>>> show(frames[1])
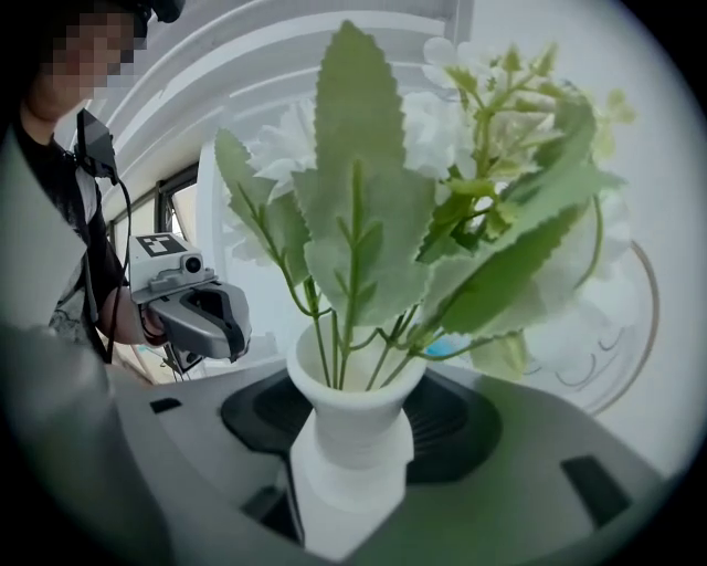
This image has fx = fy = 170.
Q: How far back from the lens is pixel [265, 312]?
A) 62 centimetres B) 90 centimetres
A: A)
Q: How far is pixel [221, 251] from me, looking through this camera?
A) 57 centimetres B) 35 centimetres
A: A)
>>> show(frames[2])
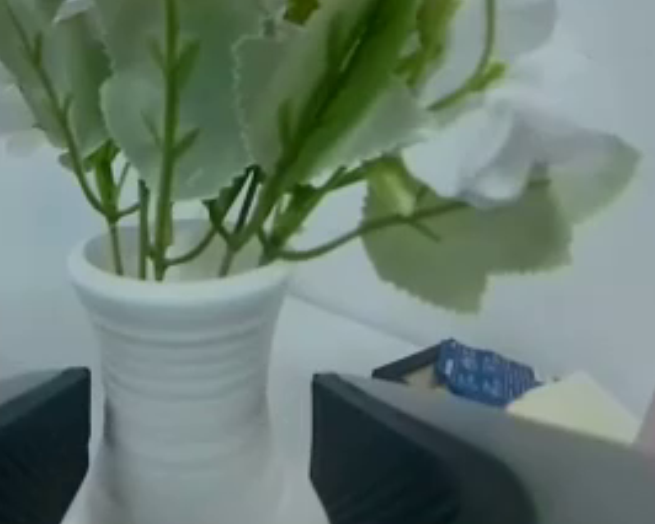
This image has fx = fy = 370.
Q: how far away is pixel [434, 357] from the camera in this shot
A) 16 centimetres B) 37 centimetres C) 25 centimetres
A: B)
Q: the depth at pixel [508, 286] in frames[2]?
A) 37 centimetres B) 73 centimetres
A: A)
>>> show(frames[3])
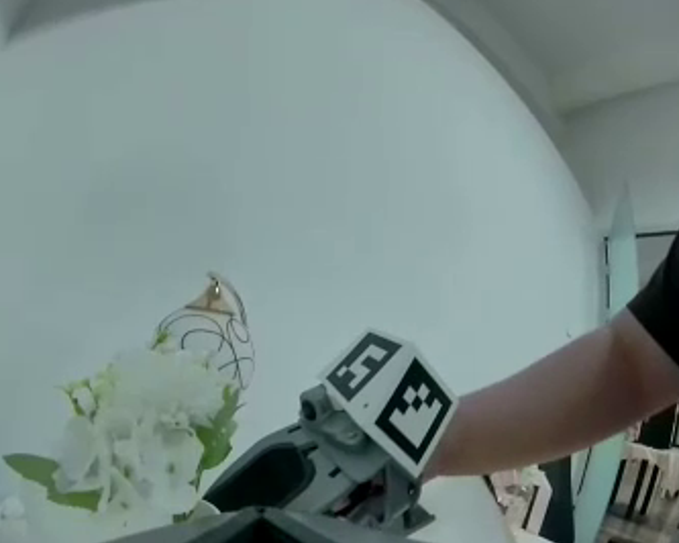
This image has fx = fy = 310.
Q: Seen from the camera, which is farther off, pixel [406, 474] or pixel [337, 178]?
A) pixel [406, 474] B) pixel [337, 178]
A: B)
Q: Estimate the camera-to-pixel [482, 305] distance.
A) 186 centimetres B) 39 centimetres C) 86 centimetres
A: C)
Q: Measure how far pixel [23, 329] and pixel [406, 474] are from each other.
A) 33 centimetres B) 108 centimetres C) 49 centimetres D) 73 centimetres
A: C)
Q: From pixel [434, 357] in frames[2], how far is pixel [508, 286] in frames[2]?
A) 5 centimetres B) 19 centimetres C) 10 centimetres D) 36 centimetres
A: C)
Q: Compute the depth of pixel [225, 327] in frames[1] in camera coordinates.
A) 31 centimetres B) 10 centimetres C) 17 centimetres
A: B)
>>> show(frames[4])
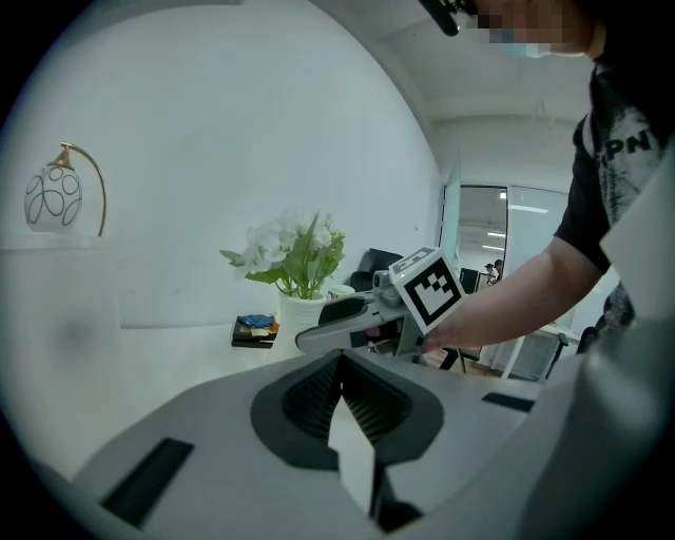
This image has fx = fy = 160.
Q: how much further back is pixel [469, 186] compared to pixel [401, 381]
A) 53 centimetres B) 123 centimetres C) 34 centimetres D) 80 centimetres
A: B)
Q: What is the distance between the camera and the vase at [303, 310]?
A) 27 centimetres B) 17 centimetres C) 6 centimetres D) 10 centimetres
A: B)
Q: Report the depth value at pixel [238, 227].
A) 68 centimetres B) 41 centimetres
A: B)
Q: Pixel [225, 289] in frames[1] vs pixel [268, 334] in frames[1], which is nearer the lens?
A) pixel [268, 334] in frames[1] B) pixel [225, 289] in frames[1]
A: B)
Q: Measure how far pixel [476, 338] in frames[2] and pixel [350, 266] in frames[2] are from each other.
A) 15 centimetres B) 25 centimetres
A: A)
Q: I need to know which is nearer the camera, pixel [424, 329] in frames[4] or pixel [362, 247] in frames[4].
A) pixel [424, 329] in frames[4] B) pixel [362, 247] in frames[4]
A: A)
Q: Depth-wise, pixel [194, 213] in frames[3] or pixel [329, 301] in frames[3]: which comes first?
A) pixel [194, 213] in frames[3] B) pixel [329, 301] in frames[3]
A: A)
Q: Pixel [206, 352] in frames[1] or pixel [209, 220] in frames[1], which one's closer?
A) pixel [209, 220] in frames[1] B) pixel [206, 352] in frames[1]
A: B)
